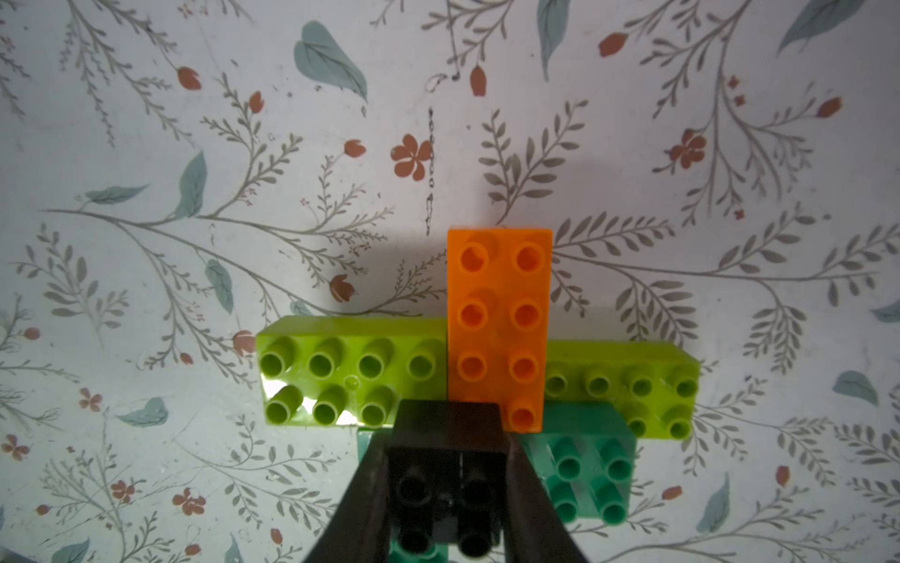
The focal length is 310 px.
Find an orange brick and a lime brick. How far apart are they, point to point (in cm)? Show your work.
Orange brick: pixel (498, 261), depth: about 9.4 cm
Lime brick: pixel (339, 366), depth: about 10.7 cm
Gap in the image plane: about 6.2 cm
Depth gap = 10.7 - 9.4 = 1.3 cm
Straight-line distance = sqrt(gap in the image plane^2 + depth gap^2) = sqrt(6.2^2 + 1.3^2) = 6.3 cm
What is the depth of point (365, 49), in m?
0.122
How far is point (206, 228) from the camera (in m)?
0.138
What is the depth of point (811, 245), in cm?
12.9
